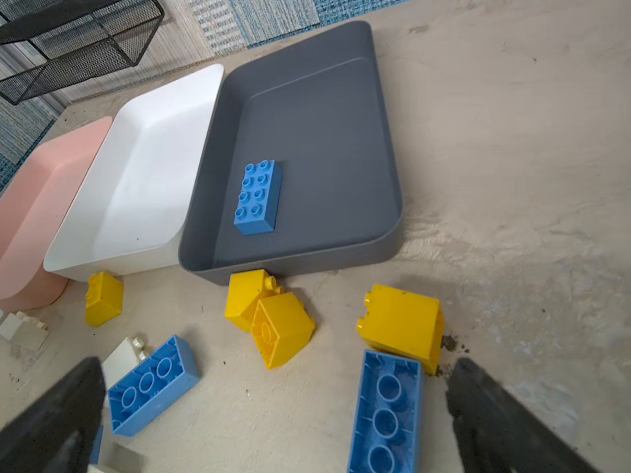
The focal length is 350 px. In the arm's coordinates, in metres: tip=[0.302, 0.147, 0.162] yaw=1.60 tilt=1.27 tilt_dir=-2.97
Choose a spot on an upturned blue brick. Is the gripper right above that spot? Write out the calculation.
Upturned blue brick: at (384, 423)
Where the gripper would land: (381, 464)
Gap right in the picture ~ 0.004 m
Gap up in the picture ~ 0.017 m
Picture right, in the arm's axes = (cos(yaw), sin(yaw)) = (cos(1.60), sin(1.60)) = (-0.029, 1.000)
Picture up, in the arm's axes = (-sin(yaw), cos(yaw)) = (-1.000, -0.029)
Move = gap right * picture right + gap up * picture up = 0.004 * (-0.029, 1.000) + 0.017 * (-1.000, -0.029) = (-0.017, 0.004) m
Target = tip + move = (0.302, 0.147) + (-0.017, 0.004) = (0.285, 0.151) m
Length of the move = sqrt((-0.017)**2 + 0.004**2) = 0.017 m
Lined up (within 0.02 m)? 0.017 < 0.02, so yes
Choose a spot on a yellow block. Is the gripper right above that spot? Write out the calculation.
Yellow block: at (400, 320)
Where the gripper would land: (381, 464)
Gap right in the picture ~ 0.027 m
Gap up in the picture ~ 0.059 m
Picture right, in the arm's axes = (cos(yaw), sin(yaw)) = (cos(1.60), sin(1.60)) = (-0.029, 1.000)
Picture up, in the arm's axes = (-sin(yaw), cos(yaw)) = (-1.000, -0.029)
Move = gap right * picture right + gap up * picture up = 0.027 * (-0.029, 1.000) + 0.059 * (-1.000, -0.029) = (-0.060, 0.025) m
Target = tip + move = (0.302, 0.147) + (-0.060, 0.025) = (0.242, 0.172) m
Length of the move = sqrt((-0.060)**2 + 0.025**2) = 0.065 m
Lined up (within 0.02 m)? 0.065 >= 0.02, so no
